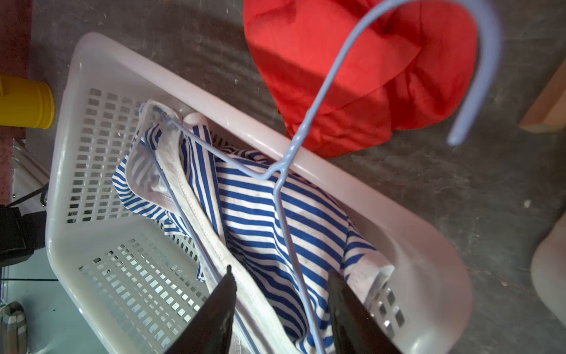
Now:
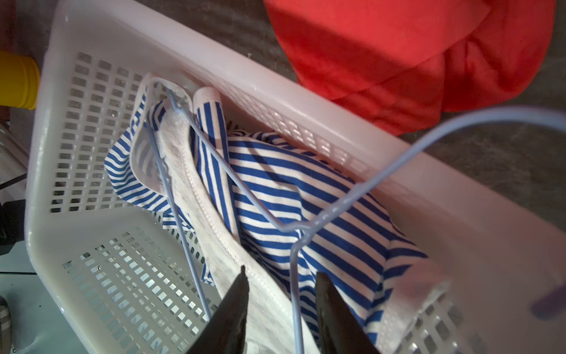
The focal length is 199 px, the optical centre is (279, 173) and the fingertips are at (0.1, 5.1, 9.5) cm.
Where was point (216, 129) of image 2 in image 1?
[204, 148]
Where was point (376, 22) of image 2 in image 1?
[330, 62]
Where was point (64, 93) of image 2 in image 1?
[78, 122]
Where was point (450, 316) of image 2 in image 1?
[388, 298]
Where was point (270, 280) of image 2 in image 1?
[249, 278]
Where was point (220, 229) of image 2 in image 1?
[209, 231]
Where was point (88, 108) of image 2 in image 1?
[99, 133]
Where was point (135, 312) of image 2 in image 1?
[141, 309]
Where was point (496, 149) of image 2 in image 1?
[441, 160]
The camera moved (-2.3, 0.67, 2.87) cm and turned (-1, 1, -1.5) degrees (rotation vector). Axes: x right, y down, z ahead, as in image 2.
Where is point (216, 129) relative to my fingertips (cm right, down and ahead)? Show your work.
Match in image 1: (204, 148)
Lens distortion: small
Without the rotation = (204, 148) rotated by (1, -1, 1.5) degrees = (201, 142)
Disparity in x = 201 - 216 = -15 px
Pixels from centre = 201 - 279 = -78 px
Depth = (focal length * move right - pixels from centre * move ahead) / disparity = (199 * (-2.3) - (-78) * 2.87) / (-15) = (-457.7 - (-223.86)) / (-15) = -233.84 / (-15) = 15.6 cm
Right of the camera ~ -5.0 cm
Down from the camera ~ -3.2 cm
Offset = (right, down, depth) - fingertips = (-5.0, -3.2, 15.6) - (0.1, 5.1, 9.5) = (-5.1, -8.3, 6.1) cm
Between the fingers? no
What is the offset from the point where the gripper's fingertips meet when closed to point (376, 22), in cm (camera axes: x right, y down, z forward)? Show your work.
Match in image 1: (330, 62)
Lens distortion: small
Without the rotation = (330, 62) rotated by (1, -1, 1.5) degrees = (330, 59)
Disparity in x = 330 - 376 = -46 px
Pixels from centre = 330 - 279 = 51 px
Depth = (focal length * move right - pixels from centre * move ahead) / disparity = (199 * (-2.3) - 51 * 2.87) / (-46) = (-457.7 - 146.37) / (-46) = -604.07 / (-46) = 13.1 cm
Right of the camera ~ 6.4 cm
Down from the camera ~ -9.3 cm
Offset = (right, down, depth) - fingertips = (6.4, -9.3, 13.1) - (0.1, 5.1, 9.5) = (6.3, -14.4, 3.6) cm
Between the fingers? no
